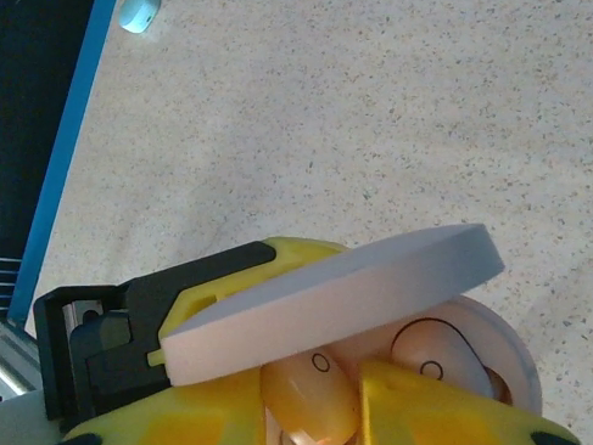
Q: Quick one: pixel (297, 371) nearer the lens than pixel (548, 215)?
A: yes
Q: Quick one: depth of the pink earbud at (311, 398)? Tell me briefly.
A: Roughly 8.6 cm.
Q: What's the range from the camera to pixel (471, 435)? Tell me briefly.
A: Around 7.0 cm.
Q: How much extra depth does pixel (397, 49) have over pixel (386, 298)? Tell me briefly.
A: Something like 33.0 cm.
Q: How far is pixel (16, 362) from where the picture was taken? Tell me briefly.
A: I'd say 65.7 cm.
